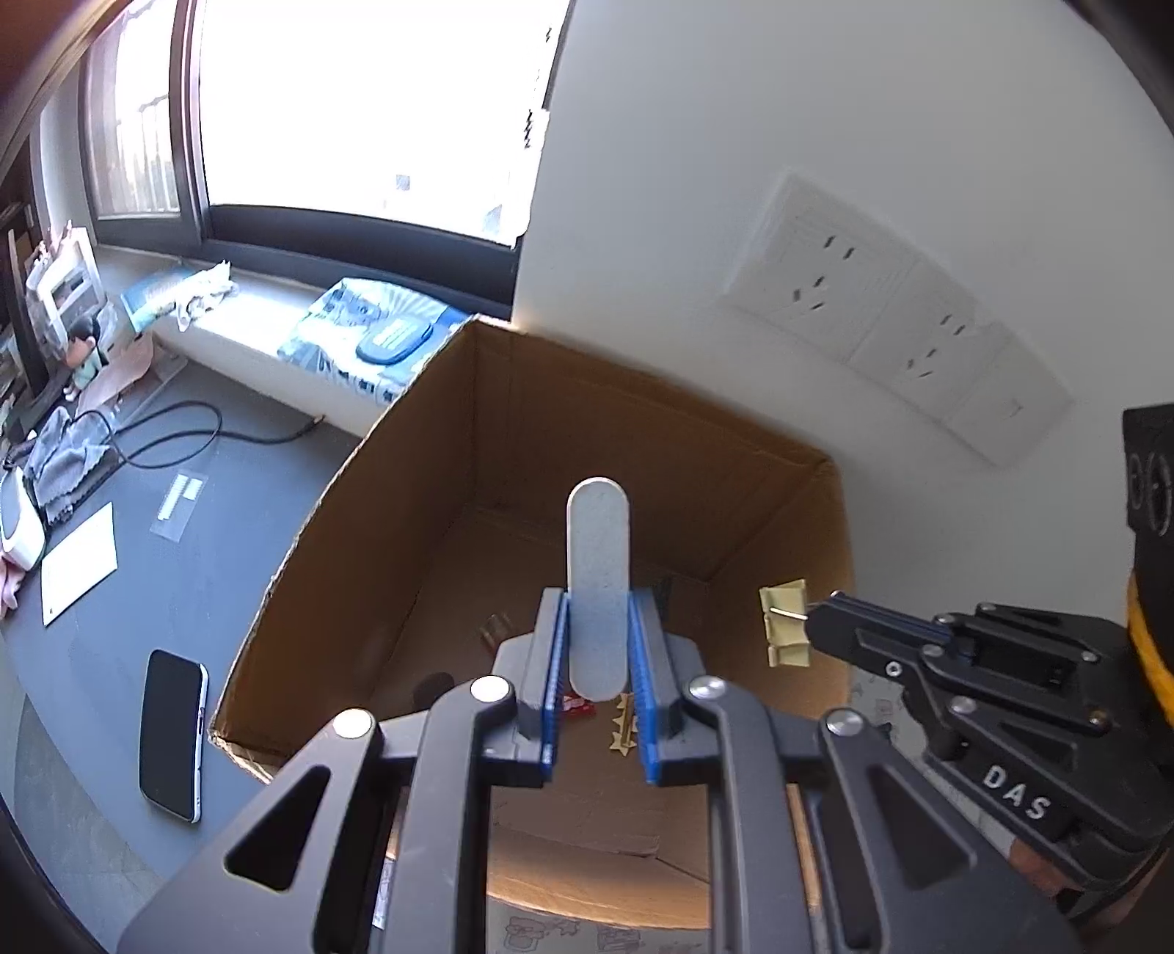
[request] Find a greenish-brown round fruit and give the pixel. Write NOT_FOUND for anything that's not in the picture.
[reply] NOT_FOUND
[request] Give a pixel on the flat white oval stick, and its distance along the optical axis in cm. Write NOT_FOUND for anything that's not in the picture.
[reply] x=598, y=559, 11.5 cm
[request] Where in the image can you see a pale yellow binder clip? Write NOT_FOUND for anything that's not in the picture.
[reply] x=785, y=622
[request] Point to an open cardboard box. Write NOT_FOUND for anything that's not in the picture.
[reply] x=344, y=476
